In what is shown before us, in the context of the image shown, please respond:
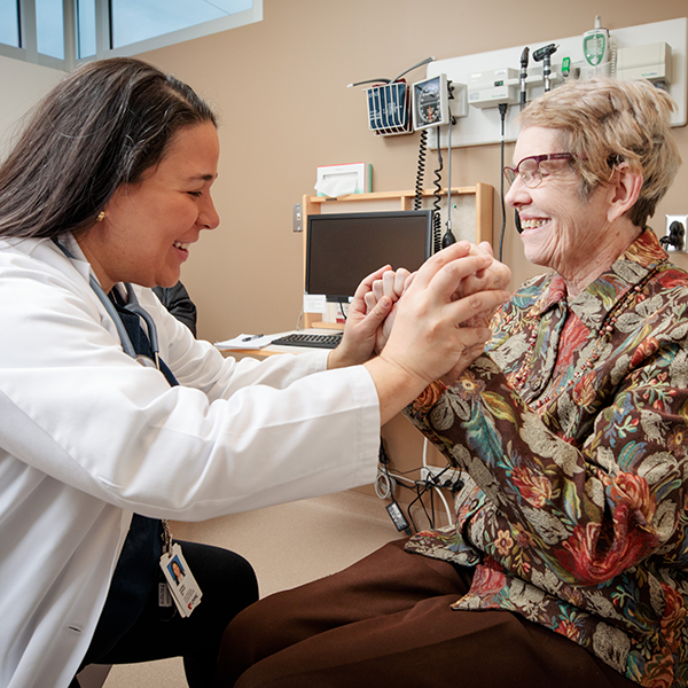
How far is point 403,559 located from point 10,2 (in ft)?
14.3

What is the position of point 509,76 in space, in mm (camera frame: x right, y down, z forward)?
(637, -1030, 2211)

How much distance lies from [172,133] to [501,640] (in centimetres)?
93

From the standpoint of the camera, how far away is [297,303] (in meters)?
3.03

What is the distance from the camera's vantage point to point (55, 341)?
0.66m

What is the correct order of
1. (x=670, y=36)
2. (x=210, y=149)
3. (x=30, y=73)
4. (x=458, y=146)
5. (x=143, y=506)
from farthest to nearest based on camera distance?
(x=30, y=73) → (x=458, y=146) → (x=670, y=36) → (x=210, y=149) → (x=143, y=506)

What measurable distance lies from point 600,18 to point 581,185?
1406 mm

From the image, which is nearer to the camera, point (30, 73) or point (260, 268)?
point (260, 268)

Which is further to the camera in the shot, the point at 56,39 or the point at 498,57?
the point at 56,39

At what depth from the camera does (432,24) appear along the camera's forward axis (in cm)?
247

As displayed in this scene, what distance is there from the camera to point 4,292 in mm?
701

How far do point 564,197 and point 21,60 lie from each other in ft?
13.0

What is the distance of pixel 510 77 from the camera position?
2.21 m

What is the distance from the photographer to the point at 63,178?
0.87m

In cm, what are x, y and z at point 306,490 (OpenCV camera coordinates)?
(-5, 18, 70)

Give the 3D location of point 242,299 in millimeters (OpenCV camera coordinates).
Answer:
(-570, -248, 3232)

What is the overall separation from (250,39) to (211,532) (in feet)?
8.13

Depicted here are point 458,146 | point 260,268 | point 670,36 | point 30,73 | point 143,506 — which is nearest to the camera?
point 143,506

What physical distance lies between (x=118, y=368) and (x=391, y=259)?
1893 mm

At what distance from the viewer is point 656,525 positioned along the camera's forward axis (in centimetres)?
82

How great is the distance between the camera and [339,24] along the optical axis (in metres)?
2.71

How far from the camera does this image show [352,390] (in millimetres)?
723
